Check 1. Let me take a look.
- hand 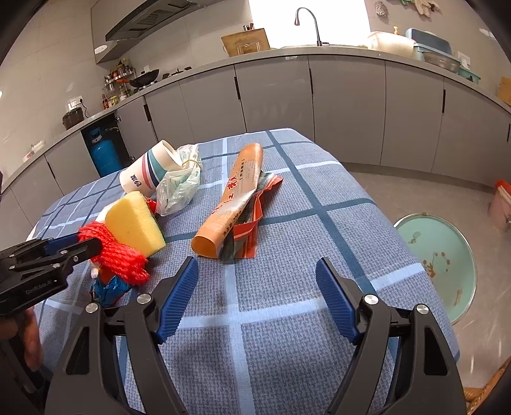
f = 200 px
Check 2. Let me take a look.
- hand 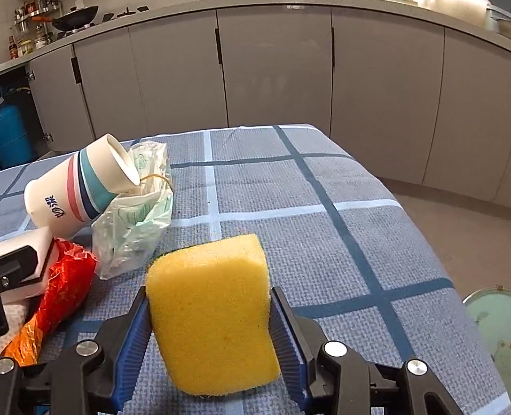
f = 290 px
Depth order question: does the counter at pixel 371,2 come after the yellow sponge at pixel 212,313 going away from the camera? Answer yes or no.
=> yes
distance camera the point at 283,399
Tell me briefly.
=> About 128 mm from the camera.
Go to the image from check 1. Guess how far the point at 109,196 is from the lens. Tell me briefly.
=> Looks like 350 mm.
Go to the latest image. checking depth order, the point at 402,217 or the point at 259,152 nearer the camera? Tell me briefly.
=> The point at 402,217 is nearer.
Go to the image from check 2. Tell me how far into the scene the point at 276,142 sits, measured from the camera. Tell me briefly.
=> The camera is 385 mm from the point at 276,142.
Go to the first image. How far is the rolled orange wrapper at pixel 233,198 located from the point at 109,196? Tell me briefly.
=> Somewhere around 333 mm.
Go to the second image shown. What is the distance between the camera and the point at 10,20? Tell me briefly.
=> 1274 mm.
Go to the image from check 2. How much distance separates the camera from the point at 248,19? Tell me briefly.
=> That's 920 mm.
